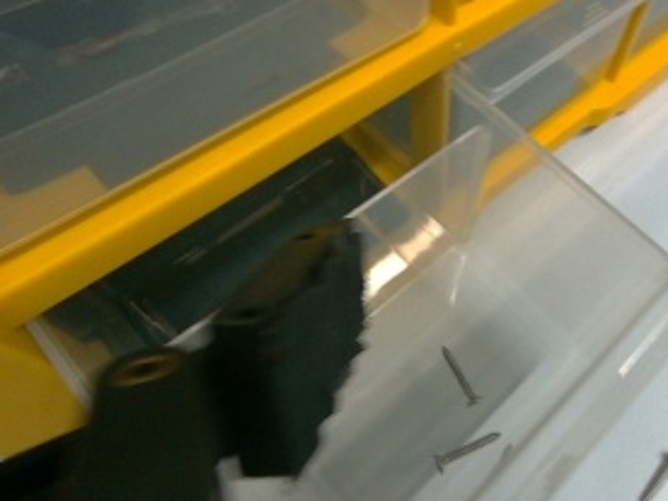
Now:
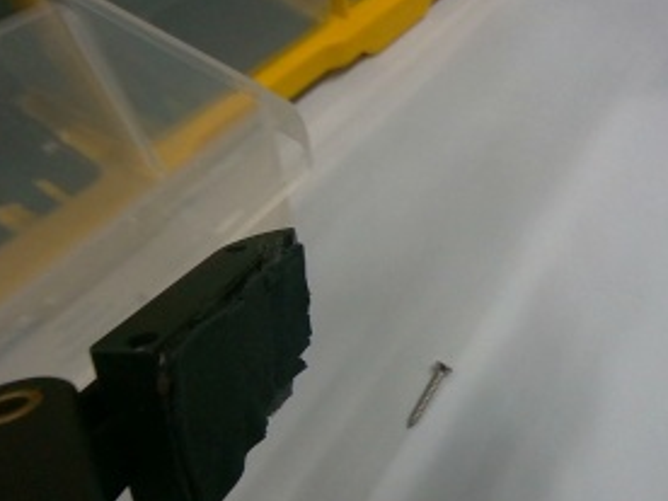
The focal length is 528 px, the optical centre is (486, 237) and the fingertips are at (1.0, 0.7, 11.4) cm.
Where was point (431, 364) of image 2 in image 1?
[664, 450]
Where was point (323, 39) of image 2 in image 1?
[591, 104]
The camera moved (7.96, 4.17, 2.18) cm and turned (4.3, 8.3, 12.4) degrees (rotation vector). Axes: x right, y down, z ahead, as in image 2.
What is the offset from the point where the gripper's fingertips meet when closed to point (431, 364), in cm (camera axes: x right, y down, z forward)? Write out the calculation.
In image 1: (664, 450)
Lens distortion: small
Without the rotation = (664, 450) rotated by (-4.3, -8.3, -12.4) degrees = (631, 452)
Shift in x = 631 - 431 = 200 px
Pixels from centre = 631 - 486 = 145 px
Depth = (focal length · move right - pixels from centre · move ahead) / shift = (528 · 7.96 - 145 · 2.18) / 200 = (4202.88 - 316.1) / 200 = 3886.78 / 200 = 19.4 cm
Right of the camera = (x - centre x) · depth / focal length = (431 - 486) · 19.4 / 528 = -2.0 cm
Down from the camera = (y - centre y) · depth / focal length = (364 - 237) · 19.4 / 528 = 4.7 cm
From the fingertips = (right, down, depth) - fingertips = (-2.0, 4.7, 19.4) - (1.0, 0.7, 11.4) = (-3.0, 4.0, 8.0) cm
Would the fingertips close on that exact spot? no
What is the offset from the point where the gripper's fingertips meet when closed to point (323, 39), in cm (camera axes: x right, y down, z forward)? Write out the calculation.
In image 1: (591, 104)
Lens distortion: small
Without the rotation = (591, 104) rotated by (-4.3, -8.3, -12.4) degrees = (487, 136)
Shift in x = 487 - 323 = 164 px
Pixels from centre = 487 - 486 = 1 px
Depth = (focal length · move right - pixels from centre · move ahead) / shift = (528 · 7.96 - 1 · 2.18) / 164 = (4202.88 - 2.18) / 164 = 4200.7 / 164 = 25.6 cm
Right of the camera = (x - centre x) · depth / focal length = (323 - 486) · 25.6 / 528 = -7.9 cm
Down from the camera = (y - centre y) · depth / focal length = (39 - 237) · 25.6 / 528 = -9.6 cm
From the fingertips = (right, down, depth) - fingertips = (-7.9, -9.6, 25.6) - (1.0, 0.7, 11.4) = (-8.9, -10.3, 14.2) cm
Would the fingertips close on that exact spot? no
